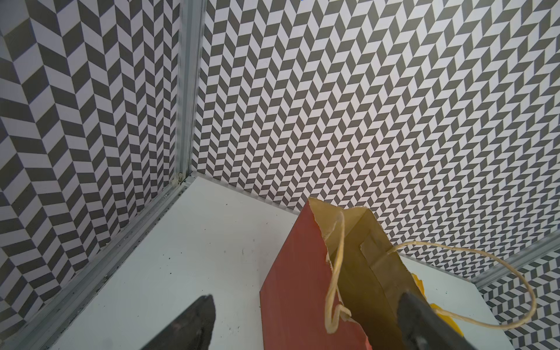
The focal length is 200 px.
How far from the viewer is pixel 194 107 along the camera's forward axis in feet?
1.496

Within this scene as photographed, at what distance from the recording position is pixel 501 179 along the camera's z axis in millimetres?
524

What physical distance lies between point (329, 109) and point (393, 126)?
0.522 feet

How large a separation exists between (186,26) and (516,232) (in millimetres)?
1051

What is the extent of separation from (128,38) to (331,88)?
0.350 metres

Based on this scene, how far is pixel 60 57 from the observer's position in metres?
0.204

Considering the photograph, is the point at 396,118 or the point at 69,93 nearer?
the point at 69,93

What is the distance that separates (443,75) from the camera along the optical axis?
400 mm

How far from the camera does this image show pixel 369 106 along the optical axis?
438 mm

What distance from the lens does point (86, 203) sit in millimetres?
299

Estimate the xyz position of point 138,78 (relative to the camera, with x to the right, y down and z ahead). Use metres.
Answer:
(-0.239, -0.154, 0.310)

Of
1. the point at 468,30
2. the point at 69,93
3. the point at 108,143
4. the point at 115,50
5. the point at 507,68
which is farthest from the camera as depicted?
the point at 507,68

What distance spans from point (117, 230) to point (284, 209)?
15.79 inches

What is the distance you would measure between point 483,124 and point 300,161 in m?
0.429

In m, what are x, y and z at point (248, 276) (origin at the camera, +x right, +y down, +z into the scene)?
(-0.087, 0.187, 0.414)

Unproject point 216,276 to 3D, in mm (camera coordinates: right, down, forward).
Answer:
(-145, 178, 389)

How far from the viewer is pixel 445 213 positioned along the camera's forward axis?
1.955ft

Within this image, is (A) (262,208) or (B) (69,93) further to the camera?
(A) (262,208)

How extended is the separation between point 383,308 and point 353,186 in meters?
0.341

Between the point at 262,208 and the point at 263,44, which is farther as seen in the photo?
the point at 262,208

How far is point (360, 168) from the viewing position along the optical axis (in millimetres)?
526

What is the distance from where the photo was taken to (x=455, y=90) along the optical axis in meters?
0.414

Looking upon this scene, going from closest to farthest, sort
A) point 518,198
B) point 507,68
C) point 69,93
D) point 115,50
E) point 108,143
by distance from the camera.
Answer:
point 69,93
point 115,50
point 108,143
point 507,68
point 518,198
